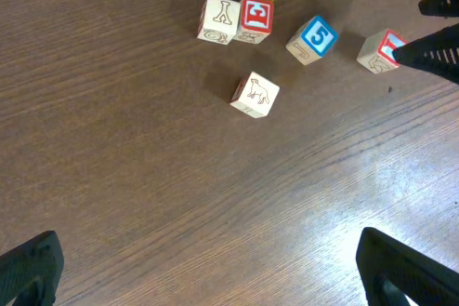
How far should the hand move laterally to line up with the dog-picture block at (256,94) in centimetres? Digits only. Positive means left. -> -4.1
